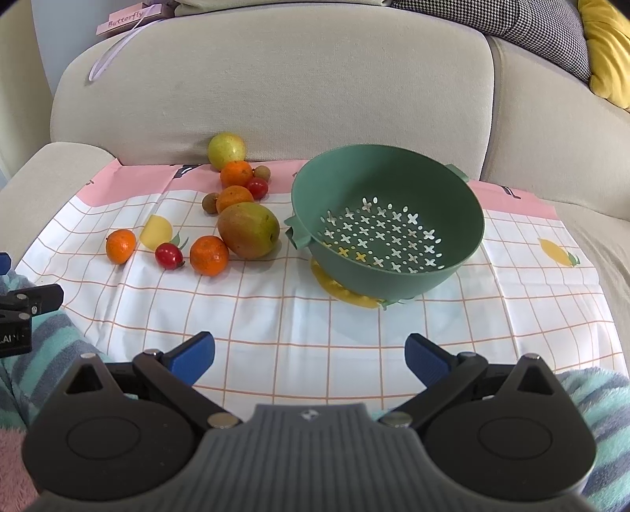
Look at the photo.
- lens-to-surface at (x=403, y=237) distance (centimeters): 35
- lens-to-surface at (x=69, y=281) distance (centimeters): 30
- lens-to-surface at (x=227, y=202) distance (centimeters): 34
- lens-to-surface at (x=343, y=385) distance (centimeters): 25
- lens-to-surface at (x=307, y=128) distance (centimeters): 46
